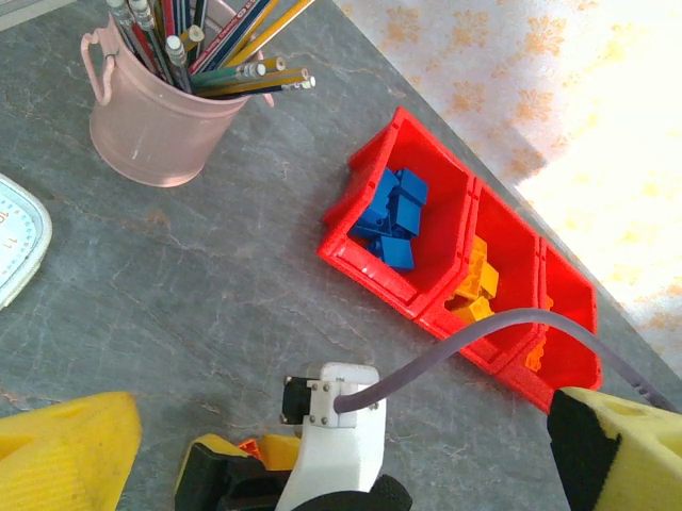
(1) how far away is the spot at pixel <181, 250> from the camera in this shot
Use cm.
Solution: 32.9 cm
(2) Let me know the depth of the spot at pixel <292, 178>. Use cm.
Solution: 42.1 cm
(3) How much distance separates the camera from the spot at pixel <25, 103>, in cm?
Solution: 30.0 cm
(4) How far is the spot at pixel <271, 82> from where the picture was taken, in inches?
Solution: 9.7 in
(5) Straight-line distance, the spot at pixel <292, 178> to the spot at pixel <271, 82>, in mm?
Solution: 177 mm
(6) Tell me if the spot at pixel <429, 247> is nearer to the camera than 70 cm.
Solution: yes
